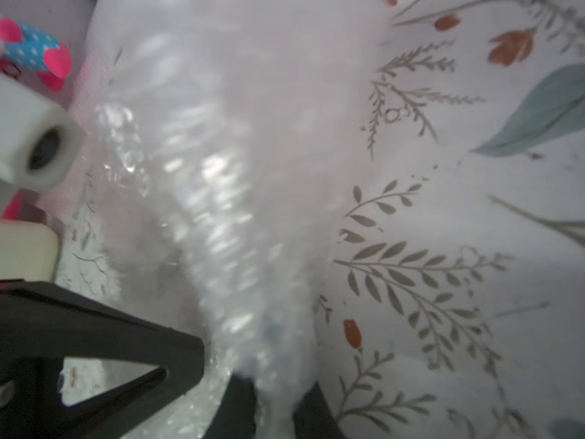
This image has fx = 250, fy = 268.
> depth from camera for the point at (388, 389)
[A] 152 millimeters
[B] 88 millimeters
[B]
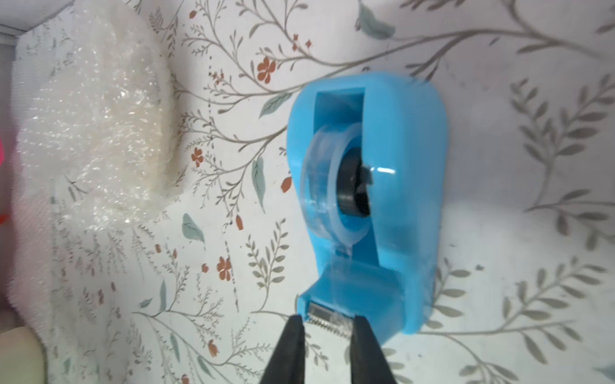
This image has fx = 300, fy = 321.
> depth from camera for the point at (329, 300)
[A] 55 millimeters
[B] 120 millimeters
[B]
